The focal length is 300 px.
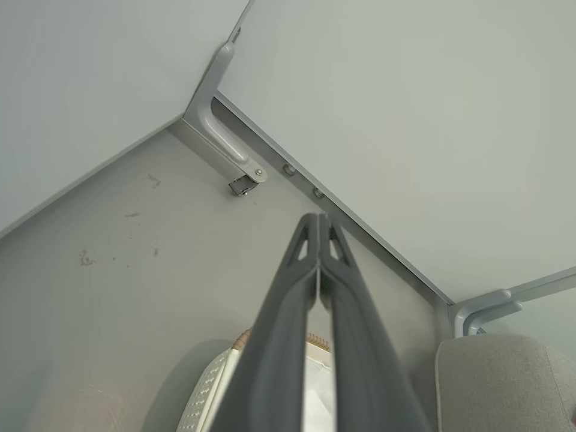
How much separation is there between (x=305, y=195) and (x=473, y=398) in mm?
573

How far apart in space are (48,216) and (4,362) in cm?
19.6

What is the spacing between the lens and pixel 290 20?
0.522 metres

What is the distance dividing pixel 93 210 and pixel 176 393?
0.305 meters

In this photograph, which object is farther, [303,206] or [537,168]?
[303,206]

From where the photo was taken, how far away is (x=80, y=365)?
15.11 inches

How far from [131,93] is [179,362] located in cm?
37.7

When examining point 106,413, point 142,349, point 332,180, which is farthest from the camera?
point 332,180

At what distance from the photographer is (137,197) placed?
1.738 feet

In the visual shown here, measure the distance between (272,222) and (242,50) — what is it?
371 millimetres

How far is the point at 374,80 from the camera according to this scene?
1.778 ft

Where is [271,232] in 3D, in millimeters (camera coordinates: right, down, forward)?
(-36, 37, 673)

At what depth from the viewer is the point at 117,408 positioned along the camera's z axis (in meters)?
0.384

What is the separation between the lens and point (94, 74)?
10.72 inches

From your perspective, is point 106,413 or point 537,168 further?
point 537,168

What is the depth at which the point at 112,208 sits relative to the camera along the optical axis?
0.497 m

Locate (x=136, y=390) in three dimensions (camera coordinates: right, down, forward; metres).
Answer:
(-0.202, 0.234, 0.404)

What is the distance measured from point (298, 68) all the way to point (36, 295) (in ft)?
1.833

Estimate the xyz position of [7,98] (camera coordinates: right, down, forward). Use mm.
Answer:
(-203, -85, 213)

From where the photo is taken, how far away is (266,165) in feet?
2.525

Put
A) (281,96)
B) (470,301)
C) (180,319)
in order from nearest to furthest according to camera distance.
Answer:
(180,319), (281,96), (470,301)

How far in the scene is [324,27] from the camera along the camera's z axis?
20.17 inches

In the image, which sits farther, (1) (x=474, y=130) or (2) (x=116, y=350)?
(1) (x=474, y=130)
